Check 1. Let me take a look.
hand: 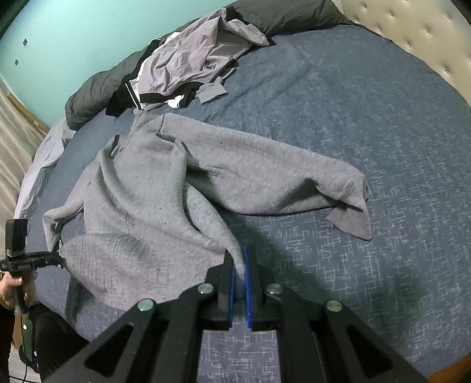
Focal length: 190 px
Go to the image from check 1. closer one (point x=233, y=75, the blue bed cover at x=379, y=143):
blue bed cover at x=379, y=143
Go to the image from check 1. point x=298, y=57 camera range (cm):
47.7
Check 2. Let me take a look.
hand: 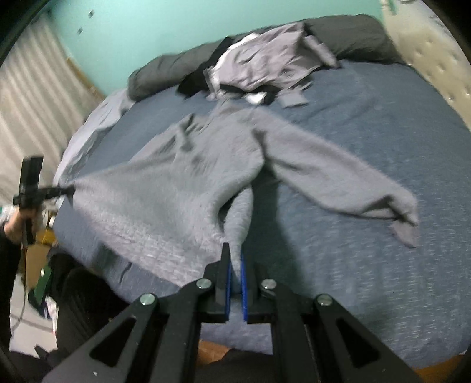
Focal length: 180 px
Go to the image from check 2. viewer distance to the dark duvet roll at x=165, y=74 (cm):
88.6
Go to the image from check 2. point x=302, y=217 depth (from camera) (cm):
29.0
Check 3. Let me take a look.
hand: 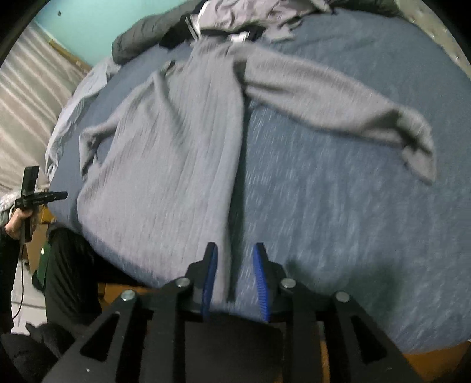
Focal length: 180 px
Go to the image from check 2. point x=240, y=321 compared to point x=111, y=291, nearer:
point x=240, y=321
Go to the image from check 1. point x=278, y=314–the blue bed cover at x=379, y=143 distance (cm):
29.7
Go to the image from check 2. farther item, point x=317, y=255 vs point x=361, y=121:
point x=361, y=121
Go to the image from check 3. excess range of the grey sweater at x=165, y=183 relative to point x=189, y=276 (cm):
19.3
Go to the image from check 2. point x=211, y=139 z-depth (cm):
46.2
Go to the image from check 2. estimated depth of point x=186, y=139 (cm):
51.3
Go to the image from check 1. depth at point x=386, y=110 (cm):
25.6
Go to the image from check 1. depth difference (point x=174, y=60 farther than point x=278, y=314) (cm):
47.7
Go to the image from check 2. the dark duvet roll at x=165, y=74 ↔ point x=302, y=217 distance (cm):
117.7
